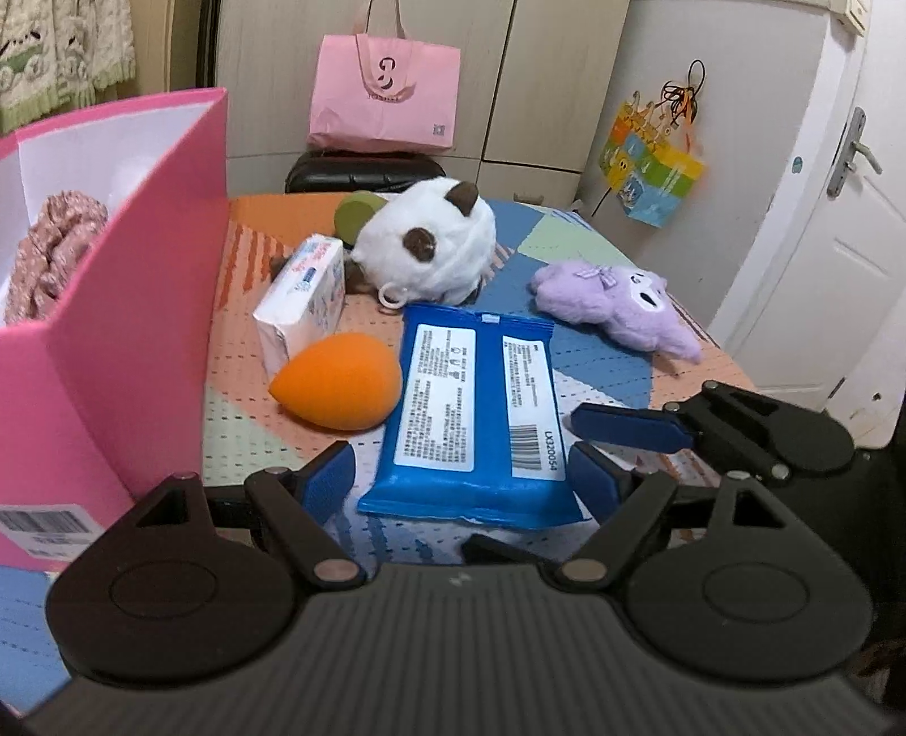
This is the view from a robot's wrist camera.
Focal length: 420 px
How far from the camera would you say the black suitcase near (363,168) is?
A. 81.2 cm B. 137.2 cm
A.
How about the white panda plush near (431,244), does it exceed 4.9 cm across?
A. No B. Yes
B.
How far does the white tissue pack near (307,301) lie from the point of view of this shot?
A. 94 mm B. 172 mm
B.
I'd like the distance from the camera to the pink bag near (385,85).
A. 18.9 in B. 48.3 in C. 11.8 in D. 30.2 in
D.
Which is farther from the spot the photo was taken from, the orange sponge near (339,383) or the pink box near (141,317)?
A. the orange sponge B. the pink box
A.
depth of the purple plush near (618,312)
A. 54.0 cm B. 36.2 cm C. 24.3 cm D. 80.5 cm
C.
